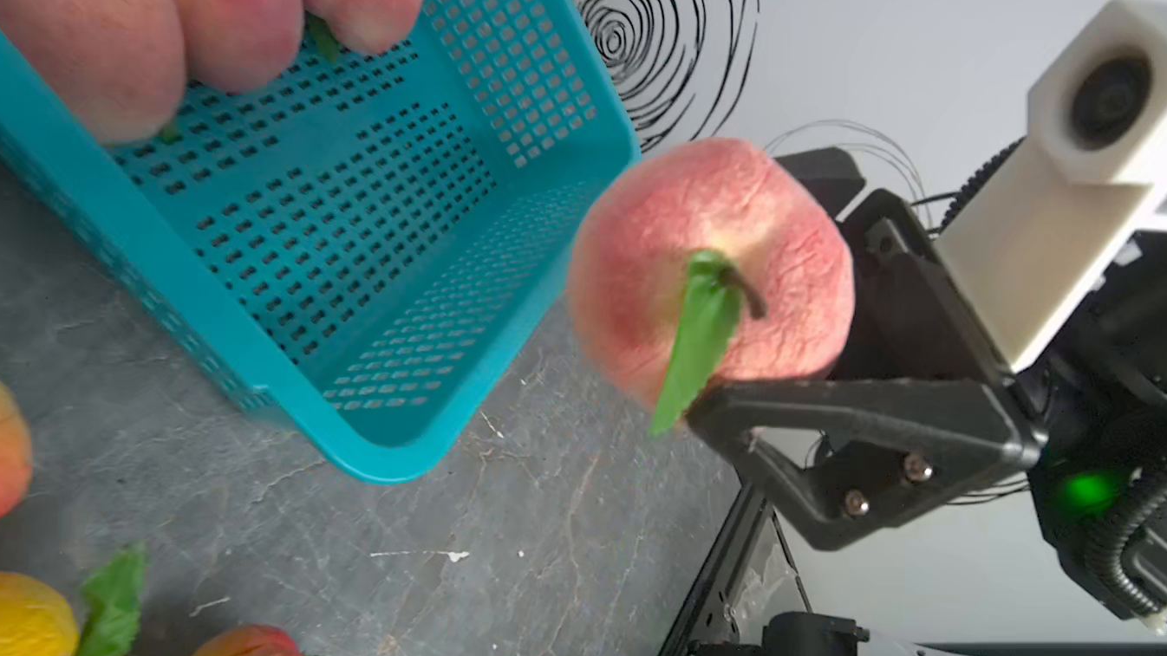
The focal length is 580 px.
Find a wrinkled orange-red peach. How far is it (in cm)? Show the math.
Pixel: (707, 198)
Opposite edges: (567, 294), (844, 242)
Apparent size = sqrt((844 - 567)^2 + (294 - 242)^2) = 282 px
Real size: about 7.4 cm
Distance from the camera = focal length * real size / apparent size = 580 * 7.4 / 282 = 15.2 cm
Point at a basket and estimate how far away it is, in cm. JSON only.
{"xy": [342, 237], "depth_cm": 34.1}
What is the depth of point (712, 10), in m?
0.62
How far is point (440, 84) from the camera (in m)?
0.44
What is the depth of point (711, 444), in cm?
15.5
